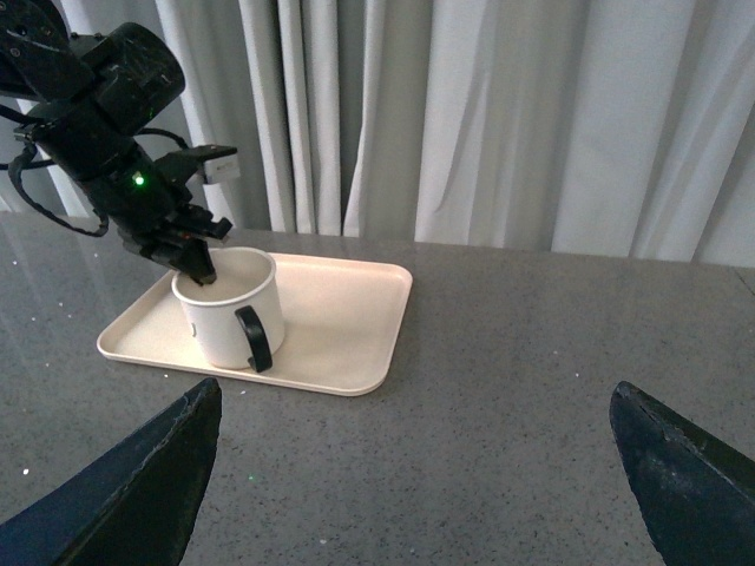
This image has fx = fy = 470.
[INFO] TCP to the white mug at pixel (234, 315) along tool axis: 10.9 in
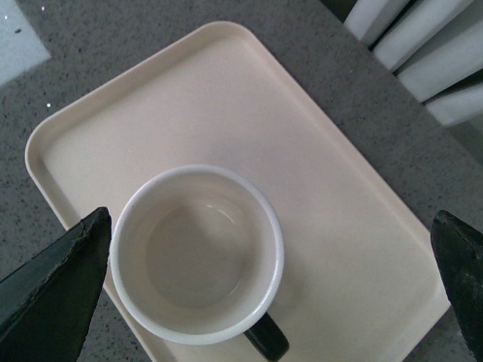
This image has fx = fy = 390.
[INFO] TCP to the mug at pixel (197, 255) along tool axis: 5.0 in
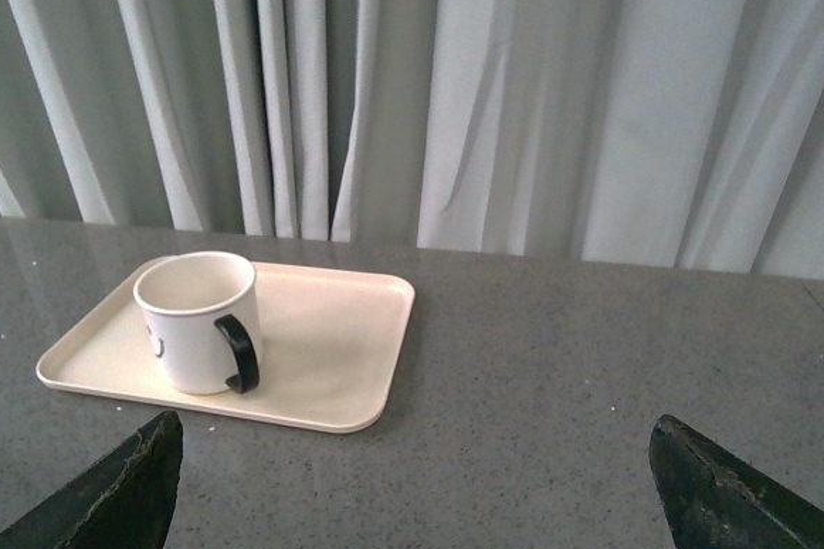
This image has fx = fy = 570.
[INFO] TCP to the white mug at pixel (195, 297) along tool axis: 14.0 in
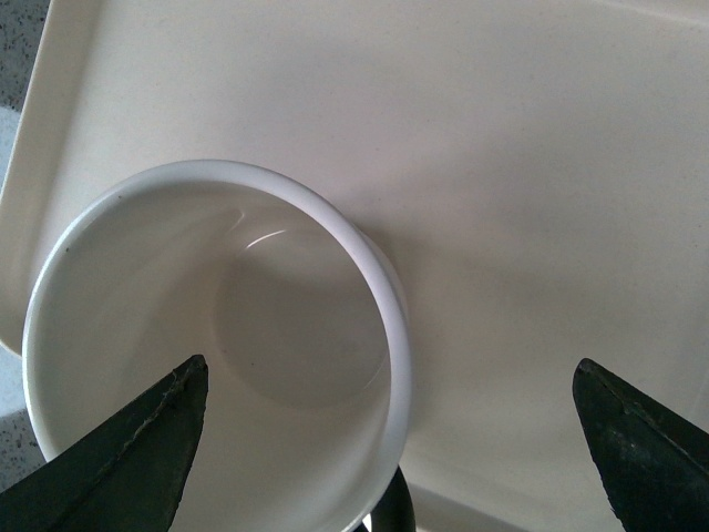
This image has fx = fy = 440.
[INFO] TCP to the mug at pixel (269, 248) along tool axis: 3.6 in
